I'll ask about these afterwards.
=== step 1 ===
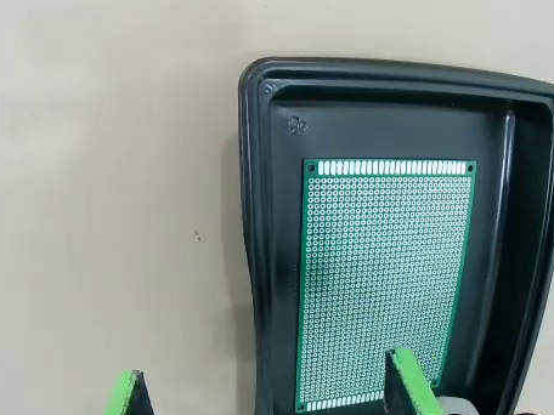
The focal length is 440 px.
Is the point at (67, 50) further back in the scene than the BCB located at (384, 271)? no
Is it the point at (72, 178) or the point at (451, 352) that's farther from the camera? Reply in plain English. The point at (451, 352) is farther.
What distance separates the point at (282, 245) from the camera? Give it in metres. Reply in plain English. Estimated at 0.169 m.
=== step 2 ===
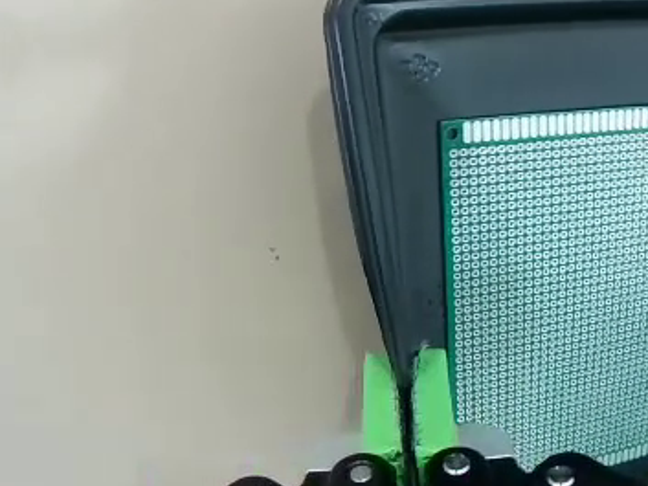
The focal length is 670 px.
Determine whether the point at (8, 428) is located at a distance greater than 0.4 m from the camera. no
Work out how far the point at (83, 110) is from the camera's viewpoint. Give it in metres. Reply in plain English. 0.146 m from the camera.
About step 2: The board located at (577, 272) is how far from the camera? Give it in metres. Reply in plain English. It's 0.171 m away.
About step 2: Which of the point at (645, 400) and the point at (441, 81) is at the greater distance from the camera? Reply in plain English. The point at (645, 400) is further away.
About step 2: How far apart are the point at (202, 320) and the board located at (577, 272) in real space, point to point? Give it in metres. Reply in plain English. It comes to 0.100 m.
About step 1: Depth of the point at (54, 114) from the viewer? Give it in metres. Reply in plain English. Approximately 0.139 m.
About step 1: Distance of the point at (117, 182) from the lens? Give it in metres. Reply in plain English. It's 0.151 m away.
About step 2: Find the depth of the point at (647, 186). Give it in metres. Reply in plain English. Maybe 0.165 m.
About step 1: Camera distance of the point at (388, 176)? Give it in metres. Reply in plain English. About 0.173 m.
